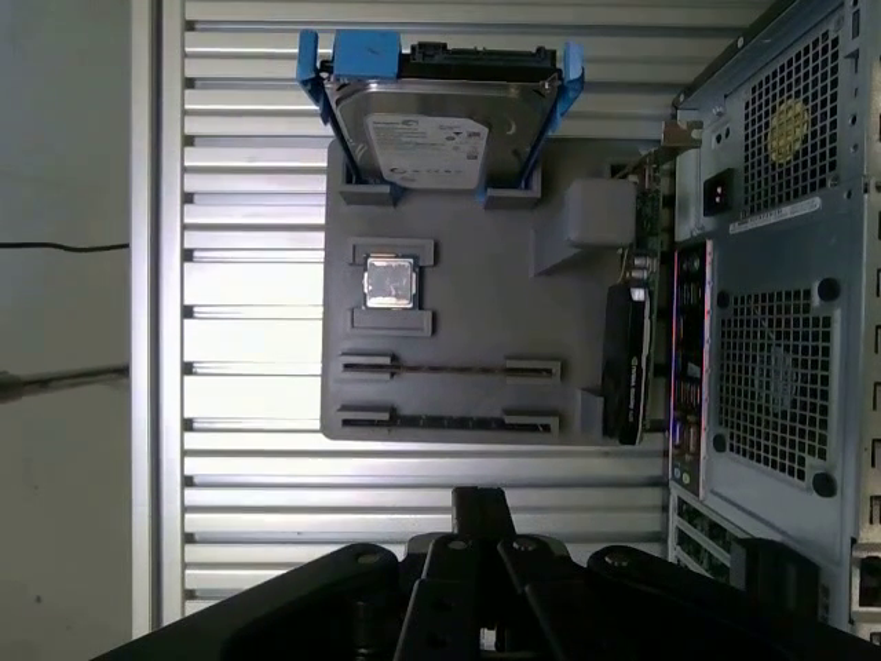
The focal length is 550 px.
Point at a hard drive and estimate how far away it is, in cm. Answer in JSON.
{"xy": [430, 117], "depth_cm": 25.2}
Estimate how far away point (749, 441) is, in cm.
28.1
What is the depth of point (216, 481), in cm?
37.8
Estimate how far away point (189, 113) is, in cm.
37.5
